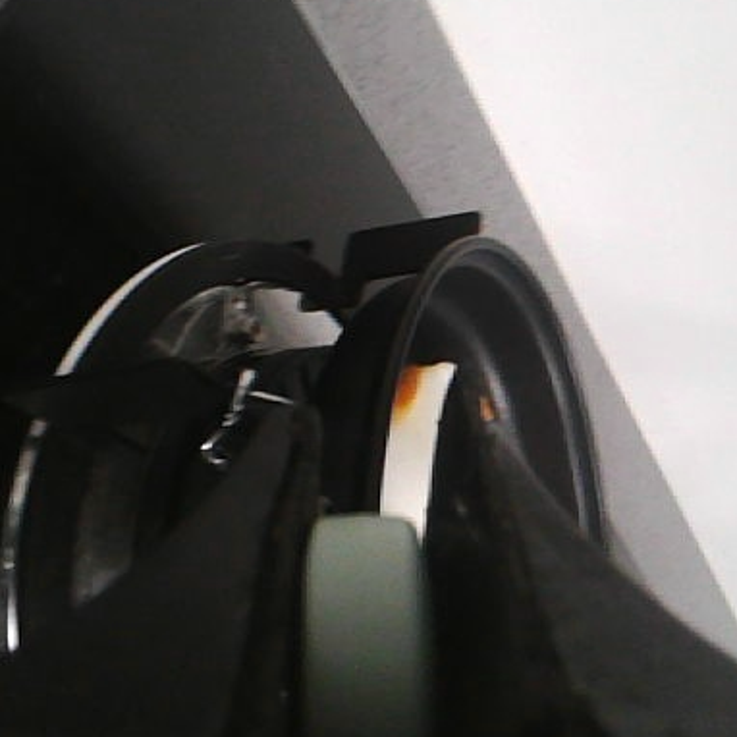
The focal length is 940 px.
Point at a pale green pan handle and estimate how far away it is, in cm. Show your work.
Position in the image: (367, 653)
Endpoints: (303, 644), (429, 644)
Span in the image = 429 - 303 = 126 px
Actual span ≈ 1.2 cm
Distance from the camera = focal length · actual span / span in the image = 940 · 1.2 / 126 = 9.0 cm
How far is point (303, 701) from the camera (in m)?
0.089
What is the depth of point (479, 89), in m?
0.488
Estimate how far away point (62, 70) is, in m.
0.245
